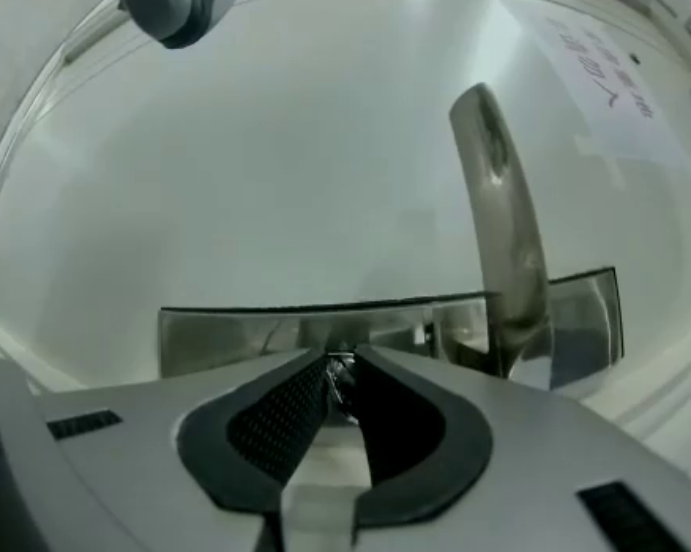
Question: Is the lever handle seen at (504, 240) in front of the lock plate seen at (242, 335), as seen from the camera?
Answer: yes

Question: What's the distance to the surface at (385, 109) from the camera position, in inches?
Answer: 6.1

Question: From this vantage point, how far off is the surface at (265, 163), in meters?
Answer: 0.158

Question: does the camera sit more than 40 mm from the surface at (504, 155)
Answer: yes

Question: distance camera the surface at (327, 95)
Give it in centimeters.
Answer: 16.0

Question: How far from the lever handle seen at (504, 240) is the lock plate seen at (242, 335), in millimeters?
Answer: 145

